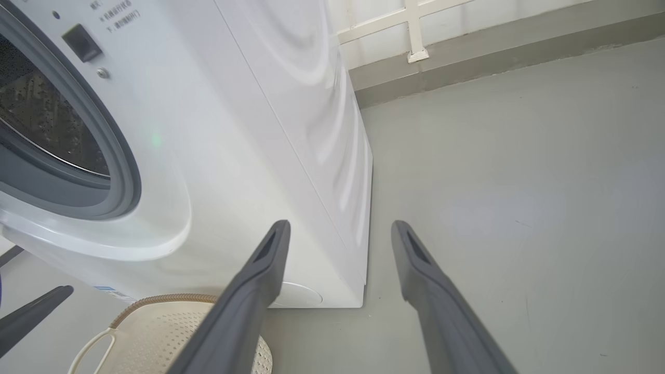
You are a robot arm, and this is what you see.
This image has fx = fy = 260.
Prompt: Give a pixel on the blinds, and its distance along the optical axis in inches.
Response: Can't see any blinds

